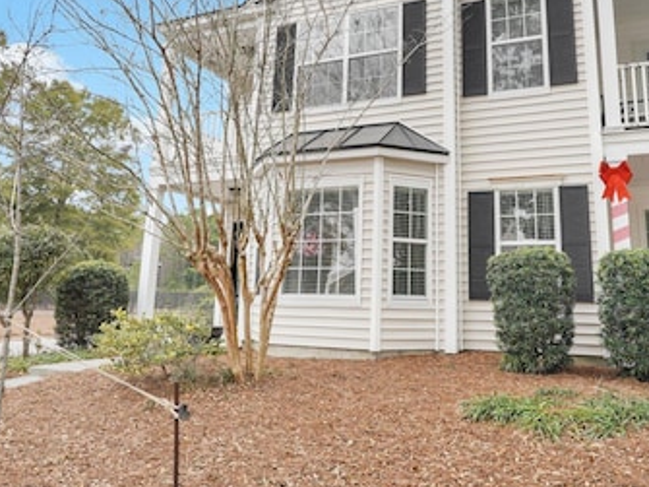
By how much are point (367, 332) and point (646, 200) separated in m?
5.16

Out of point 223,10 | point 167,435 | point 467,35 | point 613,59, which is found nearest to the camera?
point 167,435

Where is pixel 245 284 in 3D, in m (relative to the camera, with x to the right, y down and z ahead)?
(-0.77, 0.38, 5.71)

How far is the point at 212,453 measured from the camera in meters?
3.84

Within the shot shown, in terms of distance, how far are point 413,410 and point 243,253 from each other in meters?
2.25

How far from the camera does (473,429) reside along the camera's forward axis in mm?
4099

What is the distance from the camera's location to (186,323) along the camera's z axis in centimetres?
608

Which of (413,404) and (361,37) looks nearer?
(413,404)

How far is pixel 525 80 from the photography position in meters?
7.87

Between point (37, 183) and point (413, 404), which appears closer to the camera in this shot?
point (413, 404)

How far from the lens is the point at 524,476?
10.4 feet

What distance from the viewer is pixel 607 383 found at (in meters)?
5.52

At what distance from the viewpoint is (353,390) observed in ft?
18.3

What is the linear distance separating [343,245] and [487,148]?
2662mm

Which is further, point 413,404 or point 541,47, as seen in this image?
point 541,47

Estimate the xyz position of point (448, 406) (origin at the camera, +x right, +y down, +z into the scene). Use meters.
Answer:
(1.10, 1.39, 4.82)

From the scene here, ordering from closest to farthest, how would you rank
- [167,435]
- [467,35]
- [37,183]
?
[167,435]
[467,35]
[37,183]

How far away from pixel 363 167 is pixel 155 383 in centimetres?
386

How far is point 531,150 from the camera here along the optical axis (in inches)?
304

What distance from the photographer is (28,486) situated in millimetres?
3425

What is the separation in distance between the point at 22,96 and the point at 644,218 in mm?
8761

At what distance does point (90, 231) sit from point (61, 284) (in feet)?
36.2

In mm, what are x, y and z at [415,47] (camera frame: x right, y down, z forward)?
(1451, -3091, 8160)
